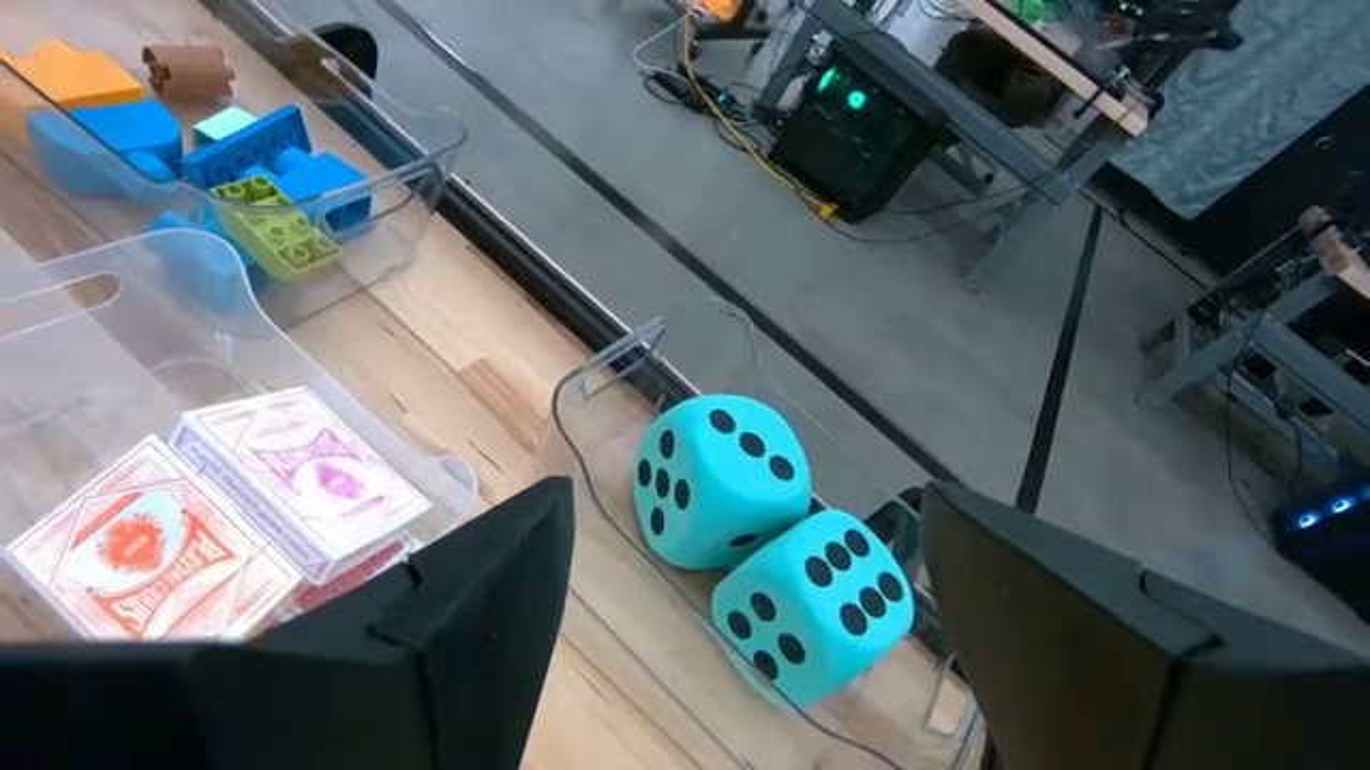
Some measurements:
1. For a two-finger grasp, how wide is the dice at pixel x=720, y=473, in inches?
4 in.
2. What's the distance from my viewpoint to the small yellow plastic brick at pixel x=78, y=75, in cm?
41 cm.
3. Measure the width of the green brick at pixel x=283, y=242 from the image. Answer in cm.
3 cm.
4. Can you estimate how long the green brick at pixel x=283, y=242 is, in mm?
70 mm.
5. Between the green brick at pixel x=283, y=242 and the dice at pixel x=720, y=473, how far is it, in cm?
27 cm.
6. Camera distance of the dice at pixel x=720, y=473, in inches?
15 in.
